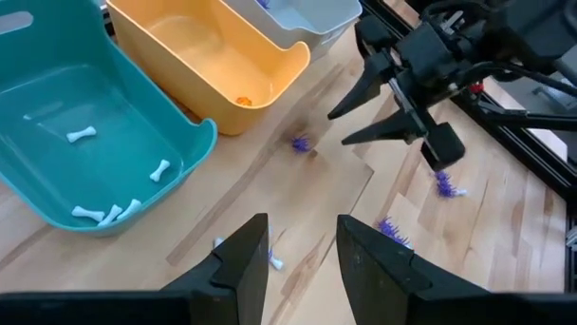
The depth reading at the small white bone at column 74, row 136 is twenty-nine centimetres.
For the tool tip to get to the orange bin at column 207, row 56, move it ten centimetres left, six centimetres up and thirty-three centimetres forward.
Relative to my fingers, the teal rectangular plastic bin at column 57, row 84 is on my left.
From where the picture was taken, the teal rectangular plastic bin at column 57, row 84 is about thirty-one centimetres away.
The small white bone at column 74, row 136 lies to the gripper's left.
